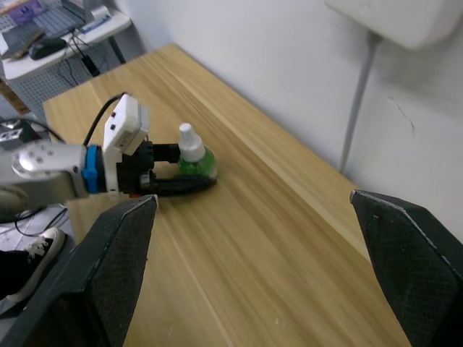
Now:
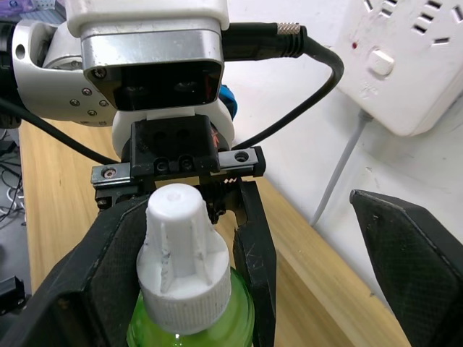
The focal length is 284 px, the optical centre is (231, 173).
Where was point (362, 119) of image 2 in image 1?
[371, 43]
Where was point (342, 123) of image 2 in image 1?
[352, 52]
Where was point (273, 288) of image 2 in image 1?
moved
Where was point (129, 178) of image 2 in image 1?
moved
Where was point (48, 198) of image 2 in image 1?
hidden
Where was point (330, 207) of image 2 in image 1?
[357, 149]
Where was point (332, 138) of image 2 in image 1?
[344, 72]
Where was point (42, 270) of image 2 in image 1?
hidden
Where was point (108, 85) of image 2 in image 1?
moved
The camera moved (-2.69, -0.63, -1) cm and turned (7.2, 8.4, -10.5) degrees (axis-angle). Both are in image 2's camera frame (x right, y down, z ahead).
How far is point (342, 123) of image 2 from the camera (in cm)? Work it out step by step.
Same point in image 1: (352, 52)
Lens distortion: small
Without the rotation = (352, 52) rotated by (-7.2, -8.4, 10.5) degrees = (317, 115)
Disparity in x = 317 - 342 = -25 px
Pixels from centre = 317 - 231 = 86 px
Depth = (focal length × move right - pixels from centre × move ahead) / disparity = (284 × (-2.69) - 86 × (-1)) / (-25) = (-763.96 - (-86)) / (-25) = -677.96 / (-25) = 27.1 cm
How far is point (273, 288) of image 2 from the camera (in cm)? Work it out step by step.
Same point in image 1: it moved, so can't triangulate
Estimated depth ≈ 10.3 cm
